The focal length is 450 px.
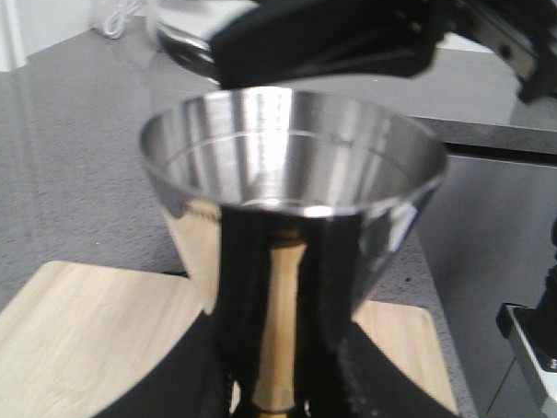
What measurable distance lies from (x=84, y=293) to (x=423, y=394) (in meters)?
0.285

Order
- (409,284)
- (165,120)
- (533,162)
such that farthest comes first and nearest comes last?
(533,162)
(409,284)
(165,120)

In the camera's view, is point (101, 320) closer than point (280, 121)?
No

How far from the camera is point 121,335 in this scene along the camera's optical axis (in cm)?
28.4

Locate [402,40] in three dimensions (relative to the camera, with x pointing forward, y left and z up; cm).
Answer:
(14.6, -4.0, 5.4)

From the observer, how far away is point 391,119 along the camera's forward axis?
92 mm

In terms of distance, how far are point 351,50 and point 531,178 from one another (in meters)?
0.749

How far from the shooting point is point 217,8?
15.4cm

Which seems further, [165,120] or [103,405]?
[103,405]

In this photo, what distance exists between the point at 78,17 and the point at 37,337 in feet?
2.996

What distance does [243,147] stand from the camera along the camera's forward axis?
3.75 inches

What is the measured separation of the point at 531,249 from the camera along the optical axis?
843mm

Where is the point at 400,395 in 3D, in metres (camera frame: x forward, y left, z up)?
(0.071, -0.018, -0.028)

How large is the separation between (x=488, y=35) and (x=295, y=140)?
0.247ft

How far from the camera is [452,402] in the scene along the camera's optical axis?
26.4 cm

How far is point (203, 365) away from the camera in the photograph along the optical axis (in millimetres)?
75

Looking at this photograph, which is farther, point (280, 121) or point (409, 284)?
point (409, 284)

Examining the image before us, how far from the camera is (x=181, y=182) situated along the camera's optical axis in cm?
8.4

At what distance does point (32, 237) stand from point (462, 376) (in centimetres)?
34.6

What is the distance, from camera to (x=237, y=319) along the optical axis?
0.226 feet

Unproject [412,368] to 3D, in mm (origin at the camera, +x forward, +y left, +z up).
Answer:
(282, -81, -96)

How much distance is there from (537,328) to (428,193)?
0.465 meters

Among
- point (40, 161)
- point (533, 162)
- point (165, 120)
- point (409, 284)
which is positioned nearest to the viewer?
point (165, 120)
